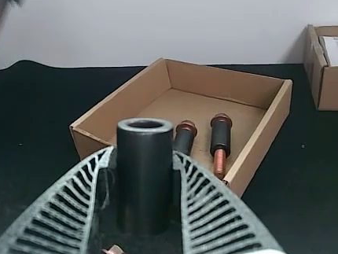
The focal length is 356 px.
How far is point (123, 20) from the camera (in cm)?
48.2
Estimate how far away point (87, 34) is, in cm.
50.4
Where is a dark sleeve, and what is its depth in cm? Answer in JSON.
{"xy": [144, 187], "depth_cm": 11.8}
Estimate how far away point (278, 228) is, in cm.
25.9
